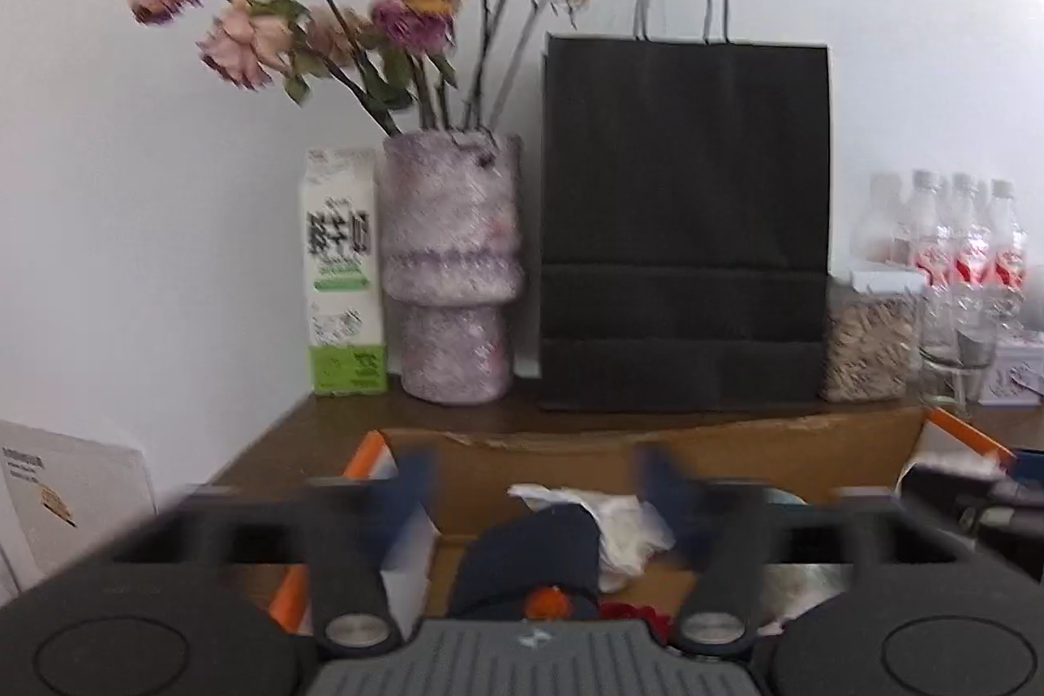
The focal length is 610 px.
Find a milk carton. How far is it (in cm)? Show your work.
Position in the image: (345, 315)
Opposite edges: (337, 148), (348, 393)
Span in pixels = √((348 - 337)² + (393 - 148)²) = 245 px
Actual span ≈ 23.6 cm
Depth = focal length · actual span / span in pixels = 610 · 23.6 / 245 = 58.8 cm
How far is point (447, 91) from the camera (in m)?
0.494
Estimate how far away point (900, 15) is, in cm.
53.7
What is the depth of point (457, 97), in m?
0.500
